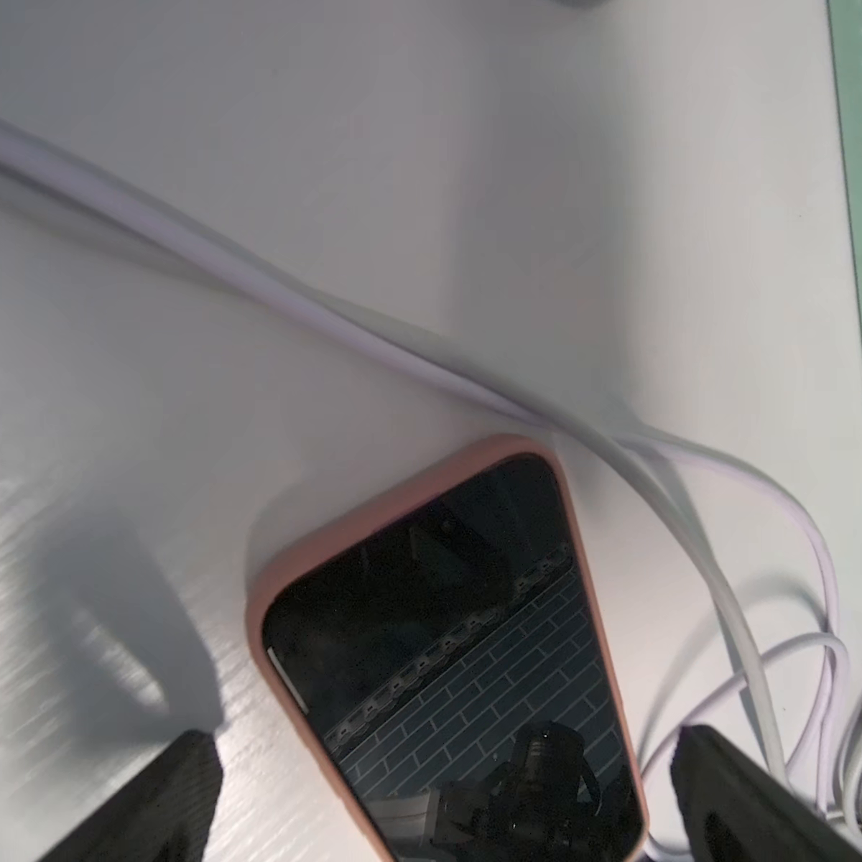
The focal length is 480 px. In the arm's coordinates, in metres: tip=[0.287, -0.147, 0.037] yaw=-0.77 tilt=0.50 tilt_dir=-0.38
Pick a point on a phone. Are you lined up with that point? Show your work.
Phone: pixel (426, 633)
Going straight down, the gripper lands at: (415, 678)
Gap right in the image: about 0.003 m
Gap up in the image: about 0.010 m
Image right, in the arm's axes = (cos(yaw), sin(yaw)) = (cos(-0.77), sin(-0.77)) = (0.718, -0.696)
Image up, in the arm's axes = (-sin(yaw), cos(yaw)) = (0.696, 0.718)
Move = gap right * image right + gap up * image up = 0.003 * (0.718, -0.696) + 0.010 * (0.696, 0.718) = (0.009, 0.005) m
Target = tip + move = (0.287, -0.147) + (0.009, 0.005) = (0.296, -0.142) m
Distance to move = sqrt(0.009^2 + 0.005^2) = 0.010 m
Lined up (within 0.02 m)? 0.010 < 0.02, so yes
